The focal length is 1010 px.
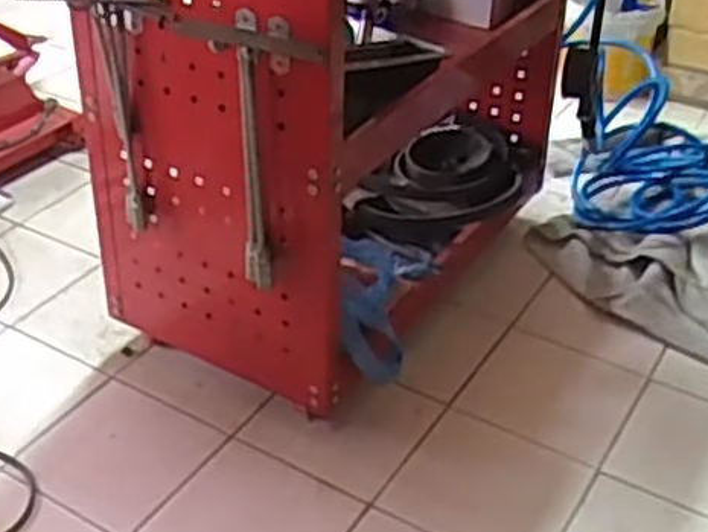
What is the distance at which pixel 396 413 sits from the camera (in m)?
1.365

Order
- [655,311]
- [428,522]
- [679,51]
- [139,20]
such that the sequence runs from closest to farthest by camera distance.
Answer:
[139,20] < [428,522] < [655,311] < [679,51]

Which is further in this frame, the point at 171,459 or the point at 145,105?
the point at 171,459

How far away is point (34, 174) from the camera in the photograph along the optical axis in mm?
1900

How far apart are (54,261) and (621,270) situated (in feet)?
3.054

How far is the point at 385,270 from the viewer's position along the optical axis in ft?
4.561

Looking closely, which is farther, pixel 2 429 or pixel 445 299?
pixel 445 299

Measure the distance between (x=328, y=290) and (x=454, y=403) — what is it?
1.037ft

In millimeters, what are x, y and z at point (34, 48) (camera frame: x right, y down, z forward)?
(-715, -486, 2184)

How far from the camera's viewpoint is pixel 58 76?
6.900 feet

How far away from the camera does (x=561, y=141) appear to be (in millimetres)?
2111

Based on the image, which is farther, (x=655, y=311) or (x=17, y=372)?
(x=655, y=311)

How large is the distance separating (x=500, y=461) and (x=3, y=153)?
1.105m

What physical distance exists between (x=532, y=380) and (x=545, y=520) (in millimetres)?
257

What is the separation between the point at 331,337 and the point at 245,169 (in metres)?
0.233

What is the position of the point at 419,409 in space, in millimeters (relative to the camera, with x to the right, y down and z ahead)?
(86, 190, 1384)

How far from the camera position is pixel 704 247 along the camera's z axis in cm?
168.6

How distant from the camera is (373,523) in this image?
120.5 cm

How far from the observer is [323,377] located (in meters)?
1.243

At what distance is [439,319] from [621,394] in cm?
27.1

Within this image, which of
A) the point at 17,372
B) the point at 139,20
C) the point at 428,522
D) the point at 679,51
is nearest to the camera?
the point at 139,20

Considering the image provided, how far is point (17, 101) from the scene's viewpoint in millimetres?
1907

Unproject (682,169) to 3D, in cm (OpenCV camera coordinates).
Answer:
(61.2, -18.2, 191.3)
